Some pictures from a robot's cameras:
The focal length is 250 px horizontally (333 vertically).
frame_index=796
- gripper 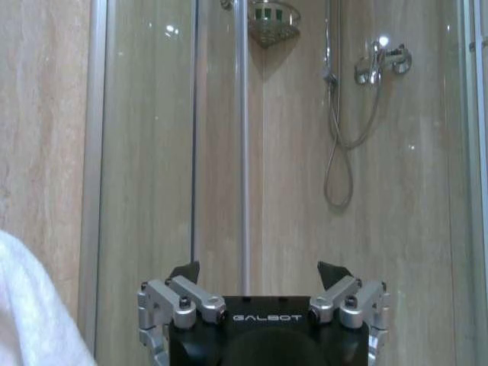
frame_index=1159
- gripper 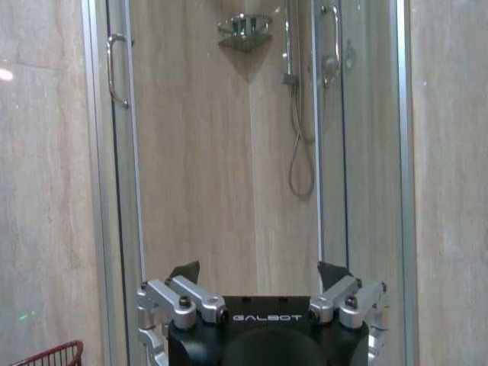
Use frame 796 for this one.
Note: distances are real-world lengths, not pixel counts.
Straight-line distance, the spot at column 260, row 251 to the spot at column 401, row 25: 97.9 cm.
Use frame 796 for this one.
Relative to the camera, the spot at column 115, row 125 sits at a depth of 67.3 cm.
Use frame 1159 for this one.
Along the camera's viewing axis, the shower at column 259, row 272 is 152.6 cm out.
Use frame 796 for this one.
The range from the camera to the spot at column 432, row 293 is 88.8 cm.
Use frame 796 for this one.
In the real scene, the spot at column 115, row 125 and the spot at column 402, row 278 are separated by 106.7 cm, point to point.
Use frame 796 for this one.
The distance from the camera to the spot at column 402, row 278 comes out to 94.3 cm.
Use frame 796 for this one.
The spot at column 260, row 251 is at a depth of 131.2 cm.
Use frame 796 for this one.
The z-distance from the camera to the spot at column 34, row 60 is 57.6 cm.
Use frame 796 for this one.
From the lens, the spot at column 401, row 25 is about 99.9 cm away.
